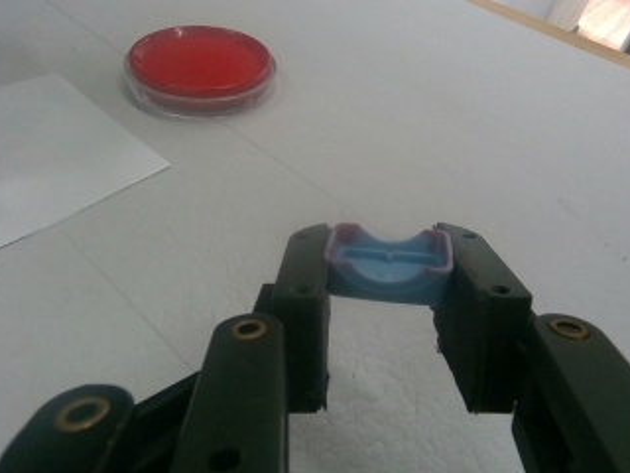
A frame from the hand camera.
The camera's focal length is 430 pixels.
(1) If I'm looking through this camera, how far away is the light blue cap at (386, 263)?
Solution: The depth is 7.9 cm.
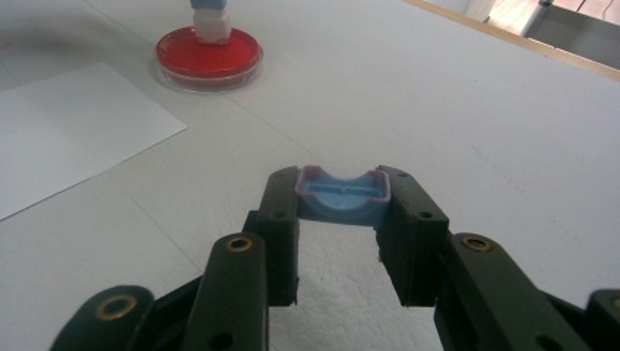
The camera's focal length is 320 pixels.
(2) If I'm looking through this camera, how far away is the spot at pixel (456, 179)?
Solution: The depth is 19.3 cm.
